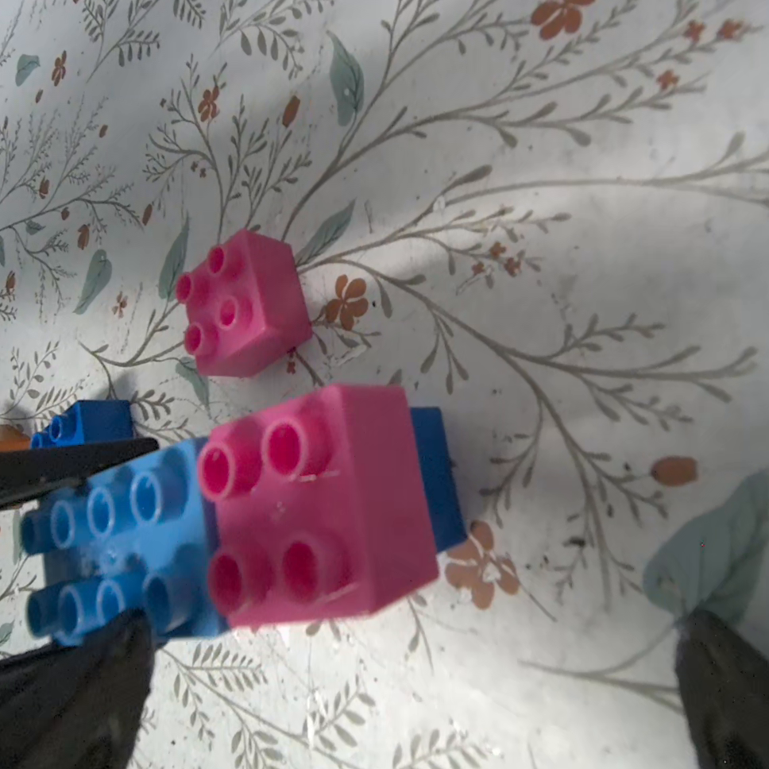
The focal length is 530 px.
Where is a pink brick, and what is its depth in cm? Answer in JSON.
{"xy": [310, 480], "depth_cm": 8.4}
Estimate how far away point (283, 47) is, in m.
0.185
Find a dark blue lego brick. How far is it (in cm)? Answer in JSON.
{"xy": [98, 420], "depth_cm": 20.3}
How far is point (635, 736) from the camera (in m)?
0.106
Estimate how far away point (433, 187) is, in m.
0.145
